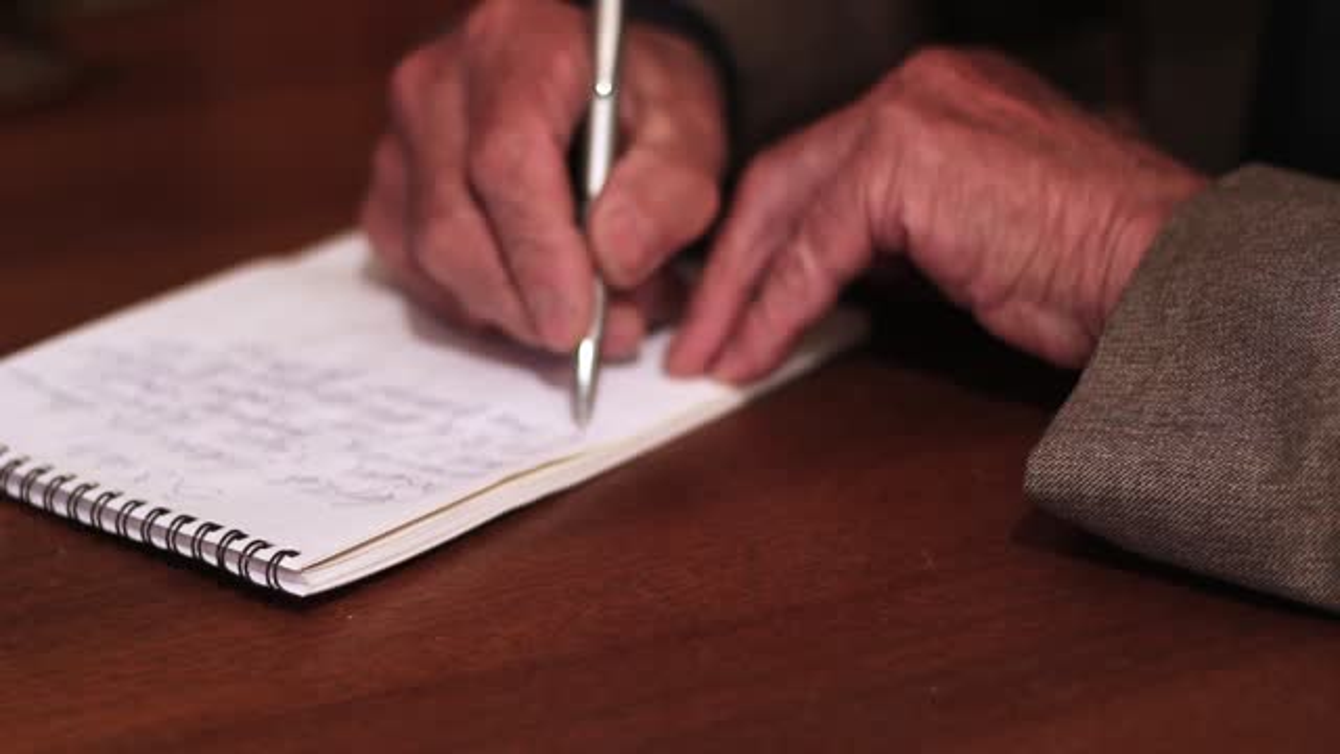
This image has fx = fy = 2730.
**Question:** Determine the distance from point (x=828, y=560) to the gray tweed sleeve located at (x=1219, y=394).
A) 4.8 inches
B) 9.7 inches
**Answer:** A

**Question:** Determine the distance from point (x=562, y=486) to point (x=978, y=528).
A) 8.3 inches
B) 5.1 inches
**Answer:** B

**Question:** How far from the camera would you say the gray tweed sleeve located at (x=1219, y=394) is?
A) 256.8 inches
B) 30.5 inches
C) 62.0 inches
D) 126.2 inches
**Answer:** B

